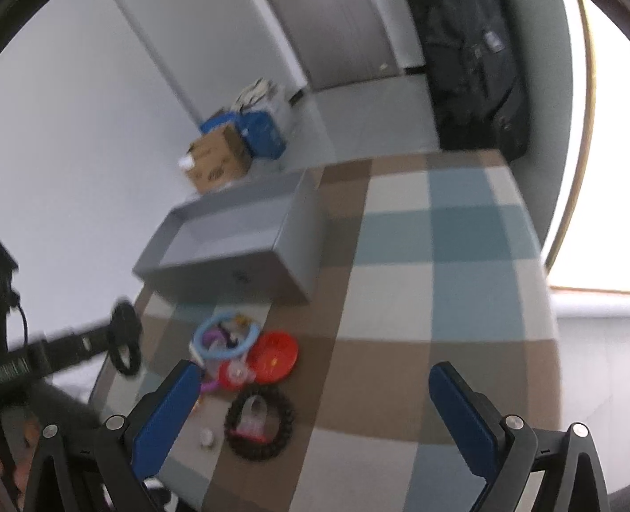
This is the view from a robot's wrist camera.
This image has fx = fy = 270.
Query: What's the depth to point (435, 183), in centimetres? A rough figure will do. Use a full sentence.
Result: Point (435, 183) has a depth from the camera of 24 centimetres.
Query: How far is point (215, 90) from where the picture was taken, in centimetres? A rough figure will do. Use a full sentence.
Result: Seen from the camera, point (215, 90) lies at a depth of 133 centimetres.
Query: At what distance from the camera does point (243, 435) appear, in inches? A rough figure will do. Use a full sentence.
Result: Point (243, 435) sits 5 inches from the camera.
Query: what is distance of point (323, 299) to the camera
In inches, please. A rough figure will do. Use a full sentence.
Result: From where the picture was taken, point (323, 299) is about 8 inches away.
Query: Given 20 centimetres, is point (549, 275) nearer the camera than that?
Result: No.
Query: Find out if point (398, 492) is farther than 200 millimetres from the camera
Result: No.
